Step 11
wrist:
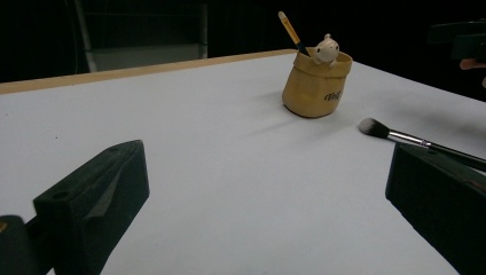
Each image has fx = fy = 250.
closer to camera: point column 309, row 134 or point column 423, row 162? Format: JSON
{"estimate": "point column 423, row 162"}
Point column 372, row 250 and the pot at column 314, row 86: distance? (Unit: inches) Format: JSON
{"estimate_in": 8}
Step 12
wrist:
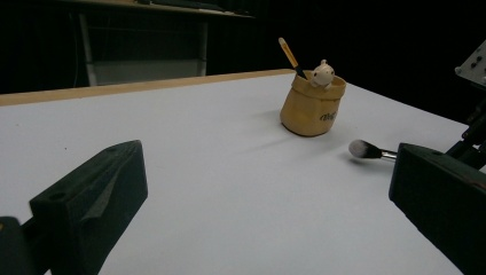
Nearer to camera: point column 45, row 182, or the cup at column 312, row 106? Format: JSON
{"estimate": "point column 45, row 182"}
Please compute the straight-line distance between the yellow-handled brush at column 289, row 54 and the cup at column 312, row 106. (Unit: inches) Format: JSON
{"estimate_in": 3}
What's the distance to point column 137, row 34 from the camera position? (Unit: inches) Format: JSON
{"estimate_in": 61}
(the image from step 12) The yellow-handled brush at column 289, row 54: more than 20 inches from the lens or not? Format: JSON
{"estimate": false}
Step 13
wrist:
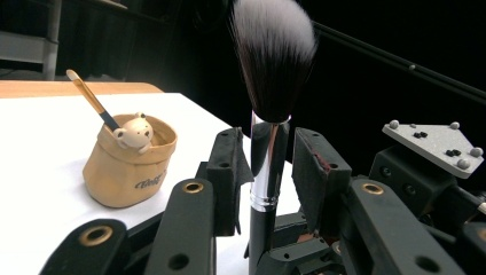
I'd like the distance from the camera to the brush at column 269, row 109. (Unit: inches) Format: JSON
{"estimate_in": 3}
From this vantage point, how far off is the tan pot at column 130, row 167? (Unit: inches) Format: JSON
{"estimate_in": 9}
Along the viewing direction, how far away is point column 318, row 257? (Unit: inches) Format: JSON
{"estimate_in": 5}
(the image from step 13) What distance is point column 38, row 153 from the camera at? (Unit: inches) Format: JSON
{"estimate_in": 11}
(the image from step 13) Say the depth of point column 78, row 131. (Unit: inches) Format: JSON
{"estimate_in": 13}
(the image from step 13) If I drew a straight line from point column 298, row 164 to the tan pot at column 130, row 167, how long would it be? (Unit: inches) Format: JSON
{"estimate_in": 8}
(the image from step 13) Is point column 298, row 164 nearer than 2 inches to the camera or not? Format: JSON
{"estimate": false}
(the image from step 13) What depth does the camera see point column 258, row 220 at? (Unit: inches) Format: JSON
{"estimate_in": 4}
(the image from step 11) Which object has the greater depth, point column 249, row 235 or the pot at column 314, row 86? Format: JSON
{"estimate": "pot at column 314, row 86"}
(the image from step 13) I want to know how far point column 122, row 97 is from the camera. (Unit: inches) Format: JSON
{"estimate_in": 19}
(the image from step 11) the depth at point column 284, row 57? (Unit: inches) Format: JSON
{"estimate_in": 24}
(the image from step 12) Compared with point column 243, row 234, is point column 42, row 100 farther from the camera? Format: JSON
{"estimate": true}
